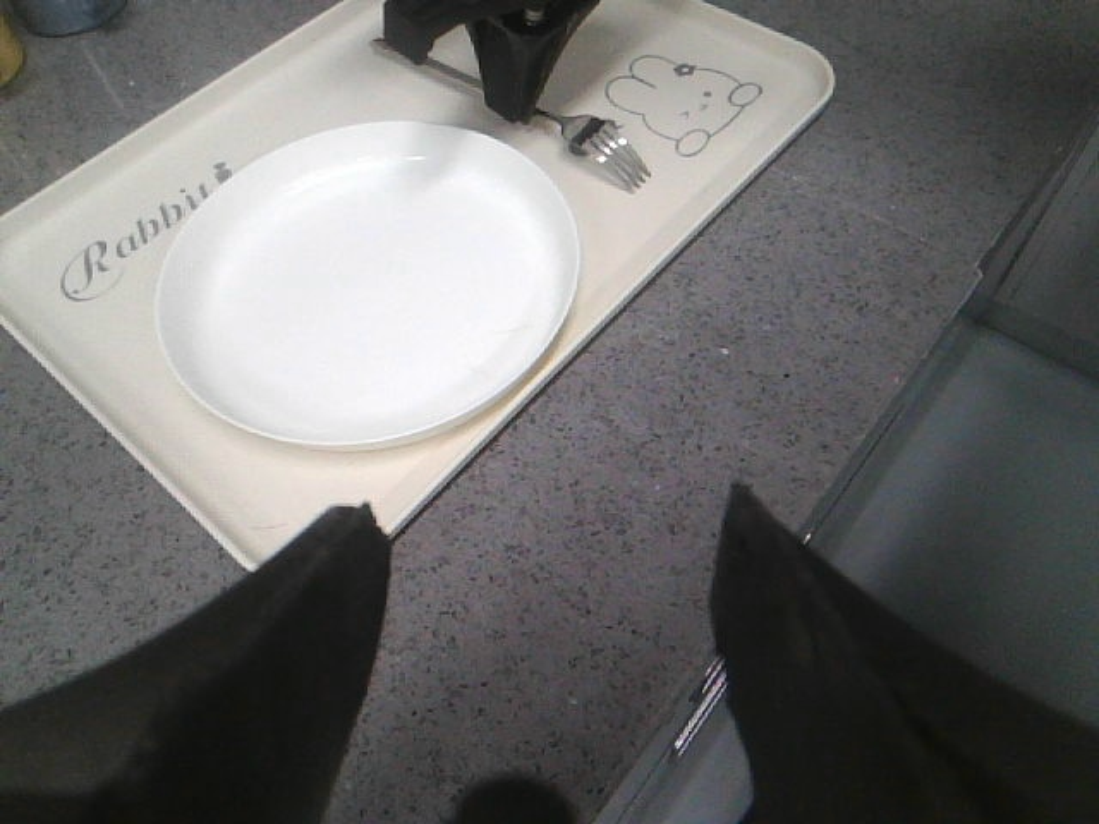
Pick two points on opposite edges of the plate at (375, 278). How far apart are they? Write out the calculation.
Actual span ≈ 18.3 cm
Edges: (158, 285), (576, 285)
Apparent span = 576 - 158 = 418 px
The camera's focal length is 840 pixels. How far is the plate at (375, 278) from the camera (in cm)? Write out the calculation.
Distance = focal length × actual span / apparent span = 840 × 18.3 / 418 = 36.8 cm
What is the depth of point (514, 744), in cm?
27.7
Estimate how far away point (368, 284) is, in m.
0.39
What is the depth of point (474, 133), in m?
0.41
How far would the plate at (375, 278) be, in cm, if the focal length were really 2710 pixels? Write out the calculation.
Distance = focal length × actual span / apparent span = 2710 × 18.3 / 418 = 118.6 cm
